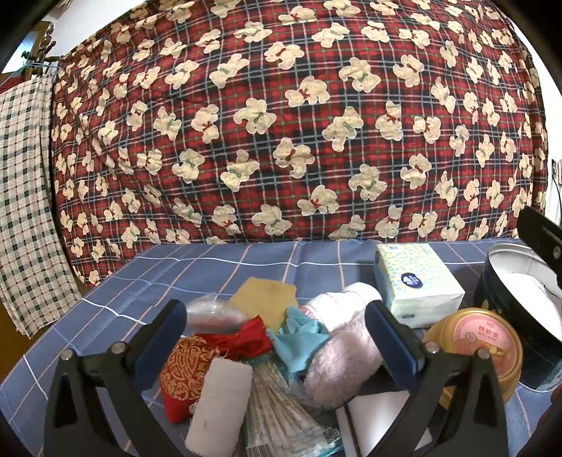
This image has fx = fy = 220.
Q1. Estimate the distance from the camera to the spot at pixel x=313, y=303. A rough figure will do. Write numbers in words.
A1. Nineteen centimetres

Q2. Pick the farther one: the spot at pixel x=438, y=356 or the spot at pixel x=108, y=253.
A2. The spot at pixel x=108, y=253

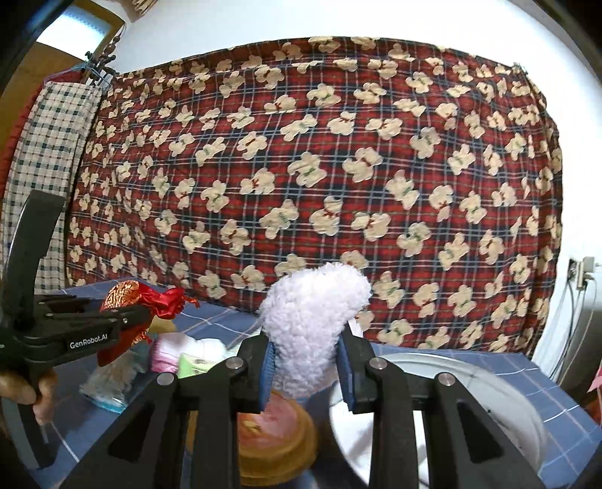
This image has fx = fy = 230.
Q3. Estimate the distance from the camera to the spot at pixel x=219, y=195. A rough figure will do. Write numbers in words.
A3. Forty-seven centimetres

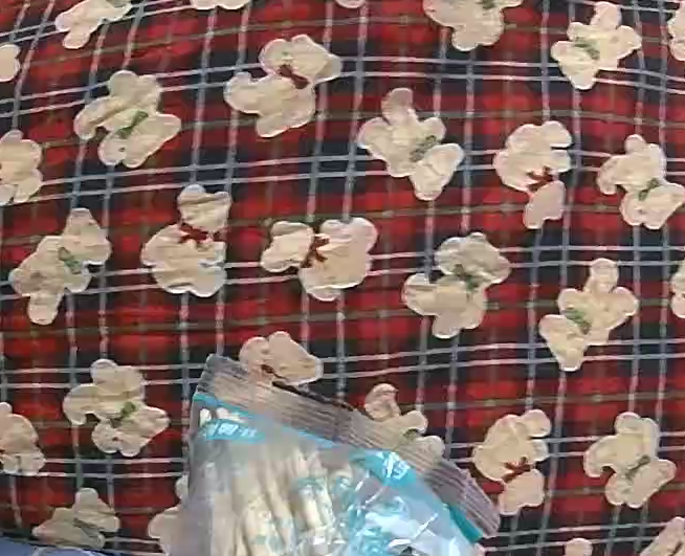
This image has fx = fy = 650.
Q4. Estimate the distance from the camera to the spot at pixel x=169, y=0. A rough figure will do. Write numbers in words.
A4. Forty-five centimetres

